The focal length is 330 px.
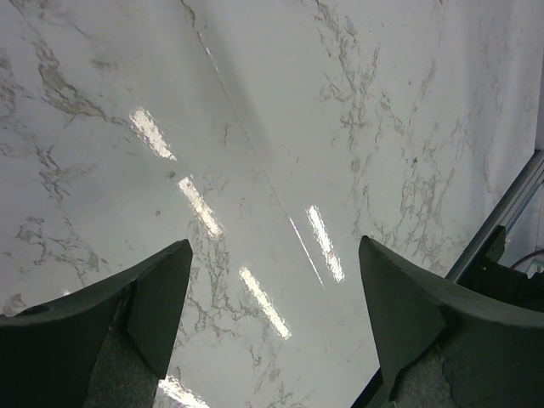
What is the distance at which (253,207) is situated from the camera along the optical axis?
22.6 centimetres

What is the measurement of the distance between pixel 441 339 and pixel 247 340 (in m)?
0.205

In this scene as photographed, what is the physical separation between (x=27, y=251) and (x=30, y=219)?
15 millimetres

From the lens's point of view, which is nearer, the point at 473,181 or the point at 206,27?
the point at 206,27

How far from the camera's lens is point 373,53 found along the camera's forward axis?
262 millimetres

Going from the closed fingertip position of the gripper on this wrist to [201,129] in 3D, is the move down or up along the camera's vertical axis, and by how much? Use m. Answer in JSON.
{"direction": "up", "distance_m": 0.061}

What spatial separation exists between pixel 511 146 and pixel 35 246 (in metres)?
0.614

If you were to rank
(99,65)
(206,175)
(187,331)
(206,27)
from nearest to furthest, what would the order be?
(99,65) < (206,27) < (206,175) < (187,331)

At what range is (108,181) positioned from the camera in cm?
16.5

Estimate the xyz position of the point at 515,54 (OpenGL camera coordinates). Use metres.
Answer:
(0.315, 0.199, -0.436)

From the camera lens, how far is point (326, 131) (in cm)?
25.1

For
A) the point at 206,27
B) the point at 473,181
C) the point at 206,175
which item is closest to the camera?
the point at 206,27

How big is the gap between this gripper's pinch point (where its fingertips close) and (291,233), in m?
0.107

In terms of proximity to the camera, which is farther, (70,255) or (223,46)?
(223,46)

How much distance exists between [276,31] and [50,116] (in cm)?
13.3

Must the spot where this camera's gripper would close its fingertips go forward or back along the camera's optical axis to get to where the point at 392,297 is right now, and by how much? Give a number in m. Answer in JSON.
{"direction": "back", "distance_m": 0.042}

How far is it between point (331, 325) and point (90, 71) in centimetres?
28.5

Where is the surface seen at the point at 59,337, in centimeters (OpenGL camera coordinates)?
(-4.0, -2.4, -6.0)

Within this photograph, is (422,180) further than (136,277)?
Yes

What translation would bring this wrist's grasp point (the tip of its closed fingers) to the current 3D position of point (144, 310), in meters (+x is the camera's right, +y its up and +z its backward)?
(-0.037, -0.012, 0.052)

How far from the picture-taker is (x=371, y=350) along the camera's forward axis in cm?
39.5

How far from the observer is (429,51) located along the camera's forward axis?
310mm

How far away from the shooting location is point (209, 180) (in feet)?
0.656

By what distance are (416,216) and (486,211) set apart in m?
0.225

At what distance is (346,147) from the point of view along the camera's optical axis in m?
0.270

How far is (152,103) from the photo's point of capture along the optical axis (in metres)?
0.168

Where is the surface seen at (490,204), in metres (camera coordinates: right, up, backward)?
(0.342, 0.001, -0.529)
